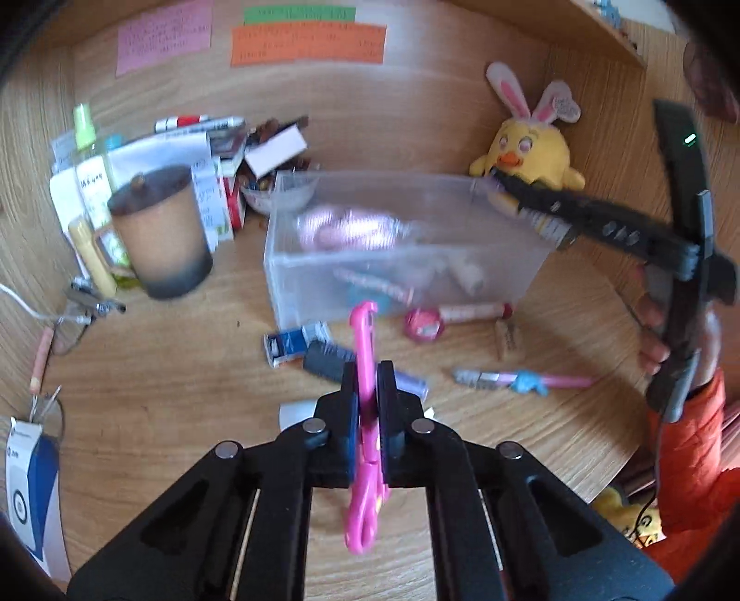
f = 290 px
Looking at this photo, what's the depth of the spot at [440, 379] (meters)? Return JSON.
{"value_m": 0.211}
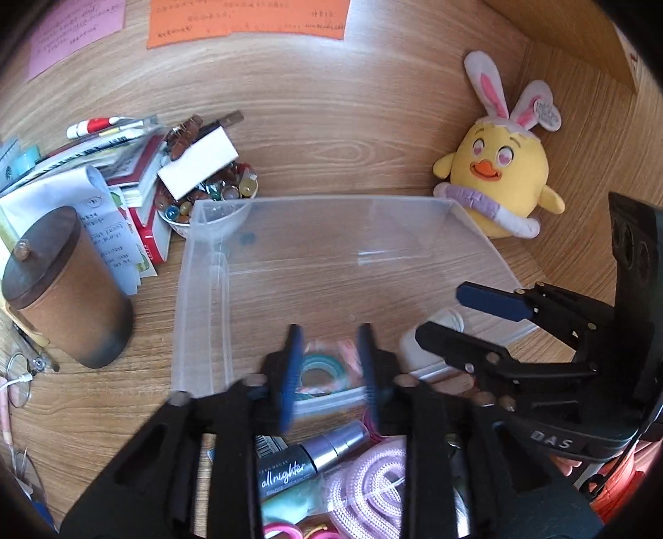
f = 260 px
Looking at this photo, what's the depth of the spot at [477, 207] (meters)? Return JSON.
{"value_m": 0.273}
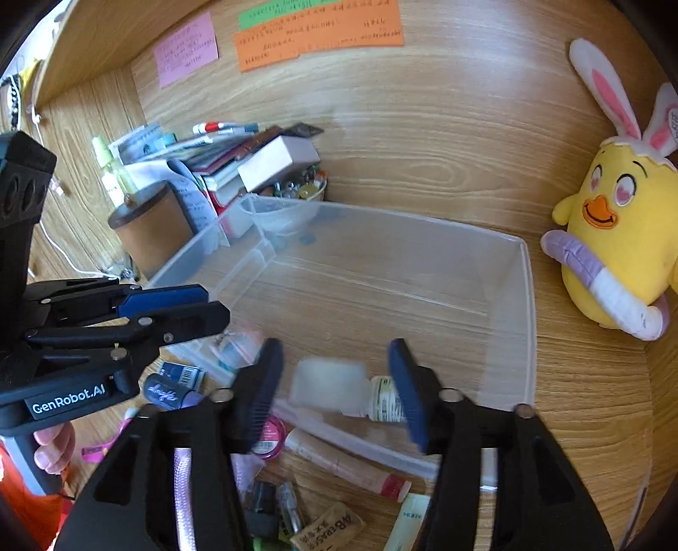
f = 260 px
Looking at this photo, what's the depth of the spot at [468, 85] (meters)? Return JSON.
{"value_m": 0.182}
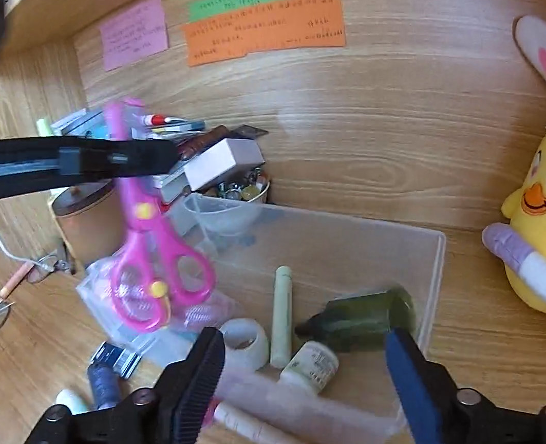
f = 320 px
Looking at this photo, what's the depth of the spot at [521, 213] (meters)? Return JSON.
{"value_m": 0.207}
